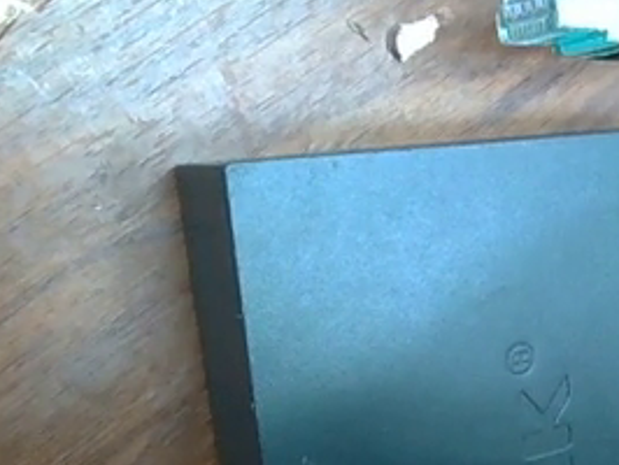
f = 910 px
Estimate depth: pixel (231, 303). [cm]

approx. 13.0 centimetres

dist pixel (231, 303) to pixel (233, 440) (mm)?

approx. 24 millimetres

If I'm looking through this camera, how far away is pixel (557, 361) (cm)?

approx. 14.4 centimetres

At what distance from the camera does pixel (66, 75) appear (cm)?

approx. 14.3 centimetres

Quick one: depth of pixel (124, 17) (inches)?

approx. 5.7 inches

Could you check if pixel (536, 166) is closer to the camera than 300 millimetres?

yes

